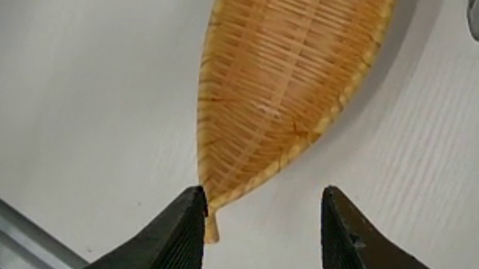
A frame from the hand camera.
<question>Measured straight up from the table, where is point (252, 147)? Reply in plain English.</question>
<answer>It's 2.0 cm up.</answer>
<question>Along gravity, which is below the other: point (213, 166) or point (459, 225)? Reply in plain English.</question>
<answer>Point (459, 225) is lower.</answer>
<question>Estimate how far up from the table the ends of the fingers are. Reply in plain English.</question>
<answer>The drop is 22.5 cm.</answer>
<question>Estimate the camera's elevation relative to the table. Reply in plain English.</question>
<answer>The camera is at 35.8 cm.</answer>
